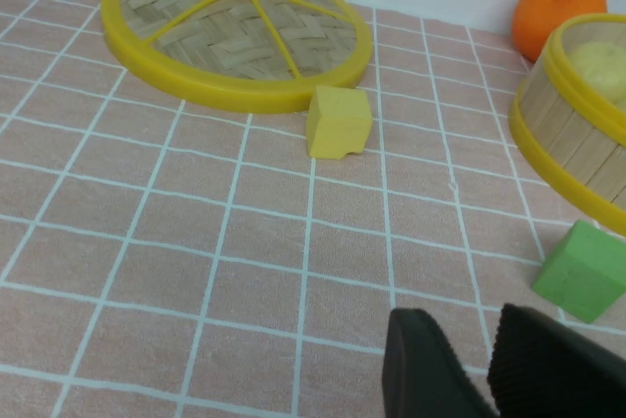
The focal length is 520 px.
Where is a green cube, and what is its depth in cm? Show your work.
Position in the image: (583, 269)
Opposite edges: (565, 310), (610, 234)
Apparent span = sqrt((610 - 565)**2 + (310 - 234)**2) = 88 px
True span ~ 4.8 cm
Distance from the camera = focal length * true span / apparent span = 520 * 4.8 / 88 = 28.4 cm
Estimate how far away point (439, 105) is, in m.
0.419
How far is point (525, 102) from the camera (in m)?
0.394
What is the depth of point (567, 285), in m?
0.284
